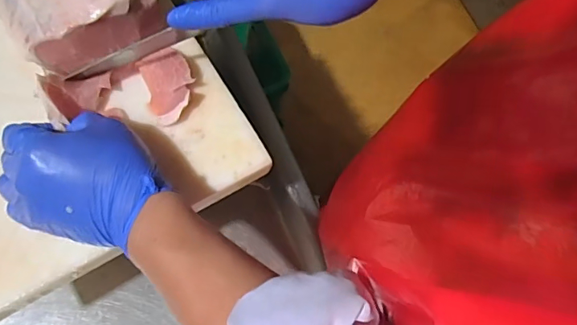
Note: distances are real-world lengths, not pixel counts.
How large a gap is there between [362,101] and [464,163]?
1368mm

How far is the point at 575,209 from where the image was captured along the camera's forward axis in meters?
0.194

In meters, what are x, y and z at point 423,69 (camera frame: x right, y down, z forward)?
(0.467, -0.322, 1.641)

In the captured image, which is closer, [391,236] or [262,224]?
[391,236]

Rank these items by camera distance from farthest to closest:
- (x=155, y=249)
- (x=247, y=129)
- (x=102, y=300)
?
1. (x=102, y=300)
2. (x=247, y=129)
3. (x=155, y=249)

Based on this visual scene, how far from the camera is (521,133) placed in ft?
0.768

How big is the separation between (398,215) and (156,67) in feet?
0.826

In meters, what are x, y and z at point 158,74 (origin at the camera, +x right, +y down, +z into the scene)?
(-0.114, -0.077, 0.417)

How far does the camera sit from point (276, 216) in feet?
1.877

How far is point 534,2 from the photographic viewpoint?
11.14 inches

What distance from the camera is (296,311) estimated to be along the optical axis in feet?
0.847

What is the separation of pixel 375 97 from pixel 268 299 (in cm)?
141.9

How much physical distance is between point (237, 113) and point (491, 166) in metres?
0.237

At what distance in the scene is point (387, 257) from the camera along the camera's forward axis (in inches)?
11.20

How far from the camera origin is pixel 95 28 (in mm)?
375

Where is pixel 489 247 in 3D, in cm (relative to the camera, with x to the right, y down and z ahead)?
(9.4, 4.0, 22.2)

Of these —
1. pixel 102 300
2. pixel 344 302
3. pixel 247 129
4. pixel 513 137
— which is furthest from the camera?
pixel 102 300

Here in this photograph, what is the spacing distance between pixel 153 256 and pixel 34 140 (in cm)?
11.5

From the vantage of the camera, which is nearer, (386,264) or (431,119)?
(386,264)

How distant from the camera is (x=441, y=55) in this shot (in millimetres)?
1648

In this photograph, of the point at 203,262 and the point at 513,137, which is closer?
the point at 513,137

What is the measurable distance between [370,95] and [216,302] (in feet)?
4.609

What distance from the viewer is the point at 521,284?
0.198 metres
